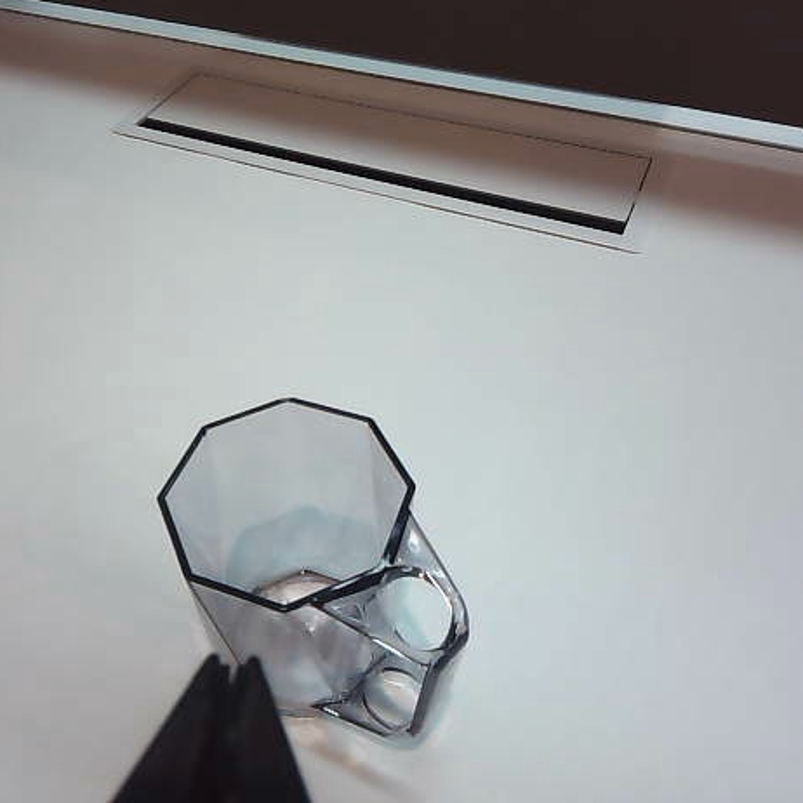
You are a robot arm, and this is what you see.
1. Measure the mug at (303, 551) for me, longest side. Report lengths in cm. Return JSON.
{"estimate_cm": 13.6}
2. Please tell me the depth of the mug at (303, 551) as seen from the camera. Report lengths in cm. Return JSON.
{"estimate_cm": 33.1}
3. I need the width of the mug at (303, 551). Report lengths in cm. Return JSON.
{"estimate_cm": 7.9}
